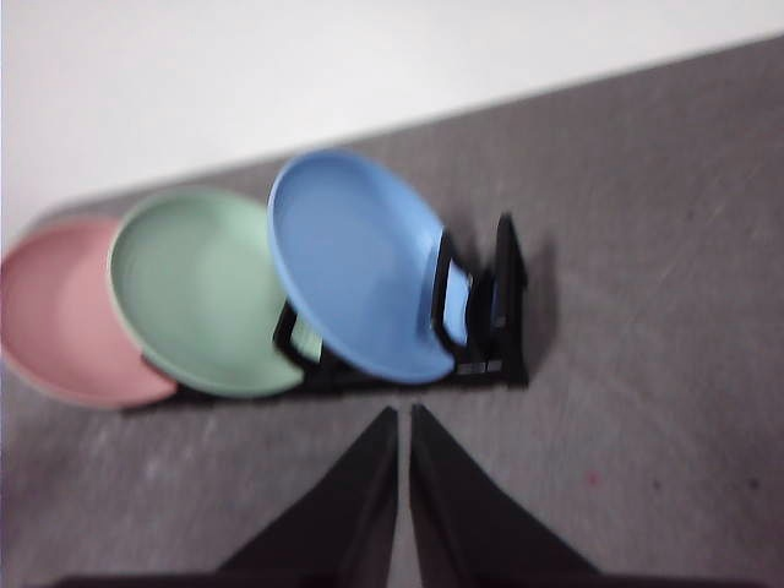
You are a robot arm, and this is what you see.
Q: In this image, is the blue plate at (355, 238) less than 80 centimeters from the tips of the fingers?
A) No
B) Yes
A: B)
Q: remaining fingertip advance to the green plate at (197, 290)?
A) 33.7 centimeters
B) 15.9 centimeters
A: A)
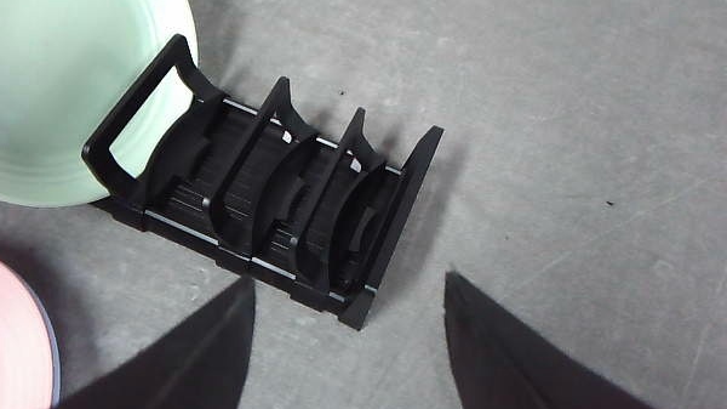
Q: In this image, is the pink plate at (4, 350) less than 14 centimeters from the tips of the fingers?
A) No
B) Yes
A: A)
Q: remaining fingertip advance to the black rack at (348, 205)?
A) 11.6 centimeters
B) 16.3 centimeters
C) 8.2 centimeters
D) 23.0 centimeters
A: D)
